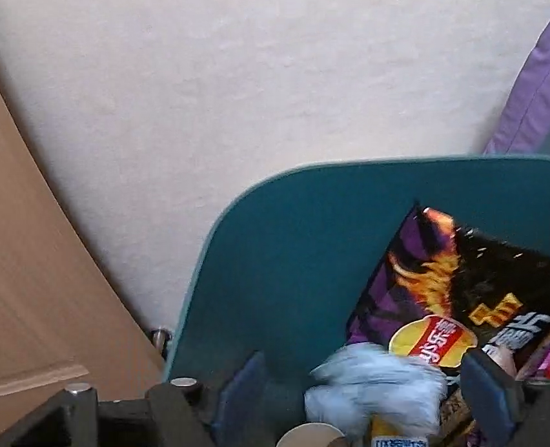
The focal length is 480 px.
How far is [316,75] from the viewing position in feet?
1.692

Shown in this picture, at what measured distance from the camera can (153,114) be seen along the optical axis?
0.559 meters

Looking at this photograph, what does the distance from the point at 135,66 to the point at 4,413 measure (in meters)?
0.728

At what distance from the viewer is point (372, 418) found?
12.49 inches

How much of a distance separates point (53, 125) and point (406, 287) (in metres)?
0.491

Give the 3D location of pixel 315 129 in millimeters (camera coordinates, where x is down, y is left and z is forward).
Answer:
(-111, -47, 565)

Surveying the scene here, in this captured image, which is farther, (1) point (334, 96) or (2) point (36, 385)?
(2) point (36, 385)

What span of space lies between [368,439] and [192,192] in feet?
1.365

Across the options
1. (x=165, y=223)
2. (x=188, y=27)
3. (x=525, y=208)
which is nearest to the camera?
(x=525, y=208)

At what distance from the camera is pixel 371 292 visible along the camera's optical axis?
29.8 centimetres

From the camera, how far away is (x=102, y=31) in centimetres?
48.4

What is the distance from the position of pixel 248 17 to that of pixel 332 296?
1.036 ft

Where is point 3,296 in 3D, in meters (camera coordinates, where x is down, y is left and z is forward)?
(0.100, 0.408, 0.630)

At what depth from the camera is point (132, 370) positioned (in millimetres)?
796

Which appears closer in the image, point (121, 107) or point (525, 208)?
point (525, 208)

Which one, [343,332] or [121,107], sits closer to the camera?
[343,332]

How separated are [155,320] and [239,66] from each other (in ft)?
1.665

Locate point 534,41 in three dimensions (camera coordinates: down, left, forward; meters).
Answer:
(-0.210, -0.280, 0.457)

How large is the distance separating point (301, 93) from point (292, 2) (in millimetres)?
109

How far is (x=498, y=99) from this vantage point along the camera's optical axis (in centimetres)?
51.6

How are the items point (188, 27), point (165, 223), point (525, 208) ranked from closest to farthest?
1. point (525, 208)
2. point (188, 27)
3. point (165, 223)

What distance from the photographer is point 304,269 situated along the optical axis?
29.4cm

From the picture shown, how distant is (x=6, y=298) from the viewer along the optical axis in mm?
635
